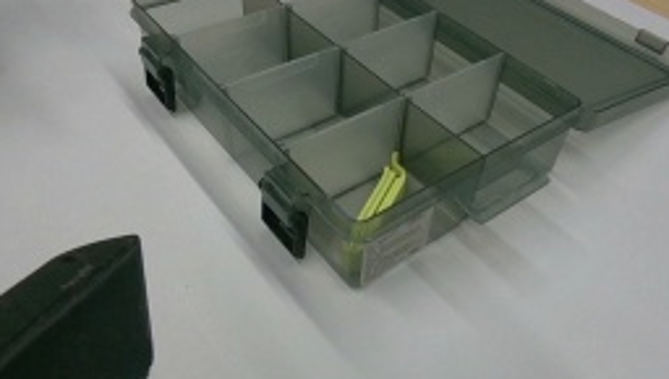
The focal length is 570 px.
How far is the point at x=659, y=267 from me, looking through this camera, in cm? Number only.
23
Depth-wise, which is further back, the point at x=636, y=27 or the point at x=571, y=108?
point at x=636, y=27
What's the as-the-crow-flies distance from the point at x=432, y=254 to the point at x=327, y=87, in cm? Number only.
10
